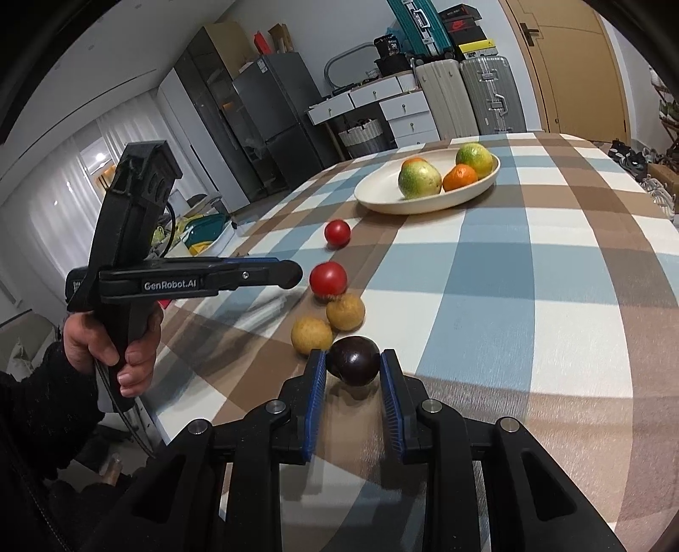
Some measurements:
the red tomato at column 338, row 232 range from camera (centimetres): 27.1
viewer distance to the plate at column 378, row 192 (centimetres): 35.0
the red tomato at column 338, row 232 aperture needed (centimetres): 2.8
